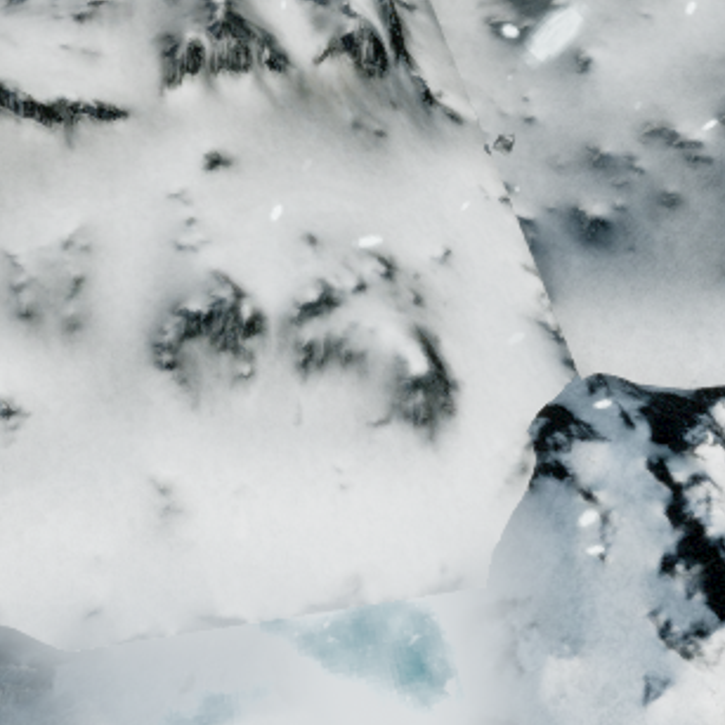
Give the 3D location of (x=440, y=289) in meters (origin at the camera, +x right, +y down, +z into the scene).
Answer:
(0.38, -0.38, 3.70)

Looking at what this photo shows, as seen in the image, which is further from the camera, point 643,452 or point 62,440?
point 643,452

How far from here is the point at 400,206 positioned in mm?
3863

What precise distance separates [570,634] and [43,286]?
7.99 ft

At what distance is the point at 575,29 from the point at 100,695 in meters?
4.58

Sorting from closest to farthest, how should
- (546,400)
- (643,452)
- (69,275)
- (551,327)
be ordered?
(69,275) → (643,452) → (546,400) → (551,327)

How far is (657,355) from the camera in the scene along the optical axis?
12.9 feet

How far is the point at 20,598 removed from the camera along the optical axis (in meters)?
2.82

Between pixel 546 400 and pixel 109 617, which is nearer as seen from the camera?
pixel 109 617

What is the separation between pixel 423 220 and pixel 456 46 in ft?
5.76

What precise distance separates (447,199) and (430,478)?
155 centimetres

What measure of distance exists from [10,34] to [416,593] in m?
3.04

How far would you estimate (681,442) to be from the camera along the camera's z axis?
3.43 meters

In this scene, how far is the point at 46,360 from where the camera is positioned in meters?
3.01

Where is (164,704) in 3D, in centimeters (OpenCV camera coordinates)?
(-67, 111, 276)

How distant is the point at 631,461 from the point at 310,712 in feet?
5.36

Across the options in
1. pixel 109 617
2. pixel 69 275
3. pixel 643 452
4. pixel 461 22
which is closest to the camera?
pixel 109 617

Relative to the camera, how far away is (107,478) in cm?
299

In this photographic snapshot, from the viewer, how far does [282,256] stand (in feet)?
10.9

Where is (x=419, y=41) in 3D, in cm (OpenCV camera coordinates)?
(38, -216, 477)

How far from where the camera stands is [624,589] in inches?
124

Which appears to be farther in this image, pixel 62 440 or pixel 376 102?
pixel 376 102

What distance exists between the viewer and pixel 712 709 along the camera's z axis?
2.89 metres
